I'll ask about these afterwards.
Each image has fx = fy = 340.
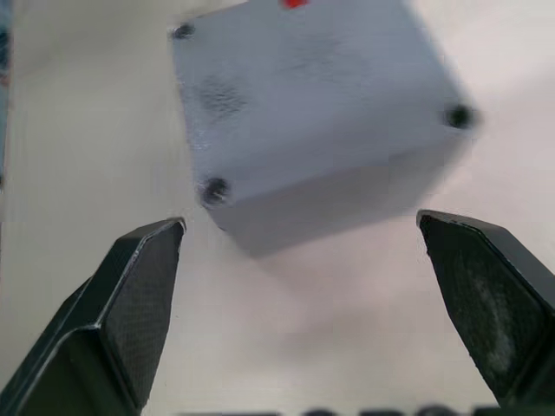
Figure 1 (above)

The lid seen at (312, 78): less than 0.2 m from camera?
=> yes
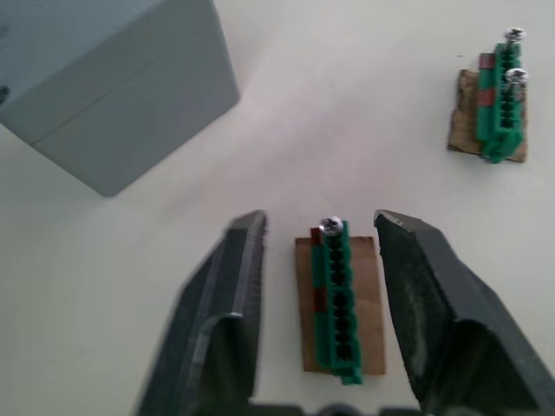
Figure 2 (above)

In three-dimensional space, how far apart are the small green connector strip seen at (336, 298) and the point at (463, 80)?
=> 0.117 m
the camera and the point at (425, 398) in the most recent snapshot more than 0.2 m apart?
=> no
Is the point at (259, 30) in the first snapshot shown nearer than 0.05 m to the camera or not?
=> no
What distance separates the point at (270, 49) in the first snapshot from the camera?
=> 0.118 m
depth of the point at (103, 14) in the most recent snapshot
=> 0.110 m
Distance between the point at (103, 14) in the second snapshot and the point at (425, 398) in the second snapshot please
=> 0.140 m
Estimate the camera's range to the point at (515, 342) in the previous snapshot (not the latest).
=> 0.063 m
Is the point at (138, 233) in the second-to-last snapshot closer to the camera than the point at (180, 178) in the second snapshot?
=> yes
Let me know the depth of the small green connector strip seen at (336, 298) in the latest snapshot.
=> 0.114 m
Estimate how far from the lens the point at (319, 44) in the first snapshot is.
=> 0.115 m
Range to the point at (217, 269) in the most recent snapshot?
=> 0.070 m
